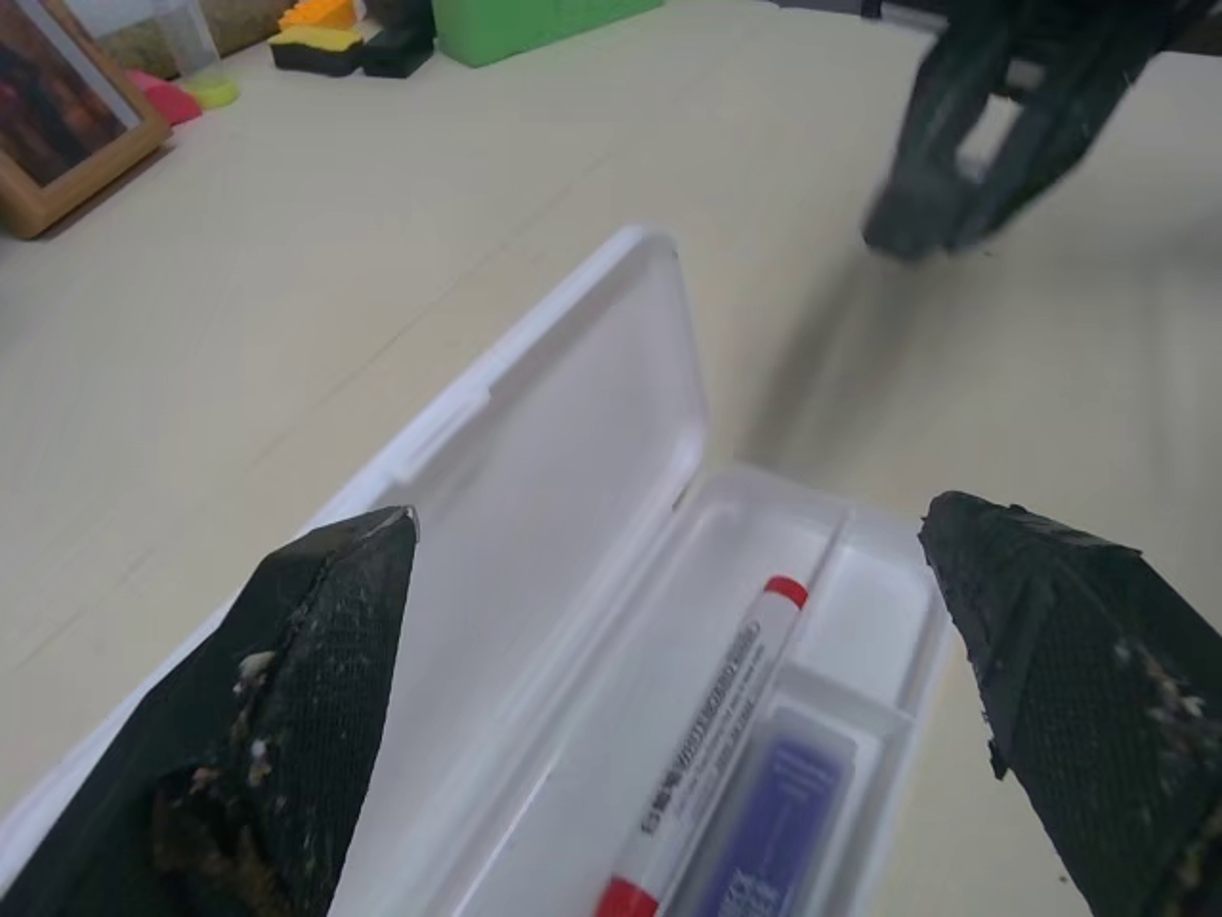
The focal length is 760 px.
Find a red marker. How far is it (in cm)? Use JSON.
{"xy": [655, 851], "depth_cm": 19.0}
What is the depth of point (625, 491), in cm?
25.0
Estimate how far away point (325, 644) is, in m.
0.071
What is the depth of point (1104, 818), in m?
0.067
